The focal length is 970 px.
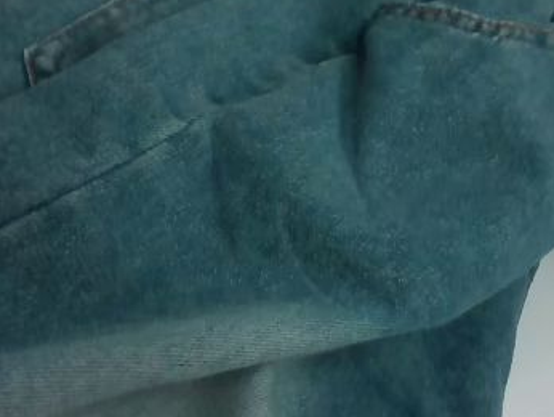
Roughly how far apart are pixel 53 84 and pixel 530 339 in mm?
191

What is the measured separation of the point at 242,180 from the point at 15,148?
0.07 meters

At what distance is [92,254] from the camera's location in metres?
0.26

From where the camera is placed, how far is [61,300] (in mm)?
255

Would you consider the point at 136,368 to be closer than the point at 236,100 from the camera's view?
Yes

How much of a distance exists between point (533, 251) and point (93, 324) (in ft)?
0.56

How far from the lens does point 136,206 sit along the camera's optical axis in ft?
0.91

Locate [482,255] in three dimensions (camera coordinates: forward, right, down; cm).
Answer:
(33.5, 7.1, 1.6)

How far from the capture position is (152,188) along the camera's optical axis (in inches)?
11.20

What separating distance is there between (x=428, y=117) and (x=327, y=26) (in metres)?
0.06

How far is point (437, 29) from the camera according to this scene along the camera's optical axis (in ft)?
1.22

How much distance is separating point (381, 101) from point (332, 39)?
0.133ft

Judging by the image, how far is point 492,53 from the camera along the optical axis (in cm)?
36.8

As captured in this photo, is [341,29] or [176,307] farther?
[341,29]

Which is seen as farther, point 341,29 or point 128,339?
point 341,29

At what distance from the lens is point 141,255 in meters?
0.27

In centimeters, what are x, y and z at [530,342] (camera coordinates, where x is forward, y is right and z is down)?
(35.5, 9.2, 4.9)

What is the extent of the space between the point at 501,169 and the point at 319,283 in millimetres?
94

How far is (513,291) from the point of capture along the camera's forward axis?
355 mm

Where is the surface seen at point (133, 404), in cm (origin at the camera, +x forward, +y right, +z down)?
(24.8, -3.6, 5.0)

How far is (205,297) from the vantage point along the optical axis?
27.3cm
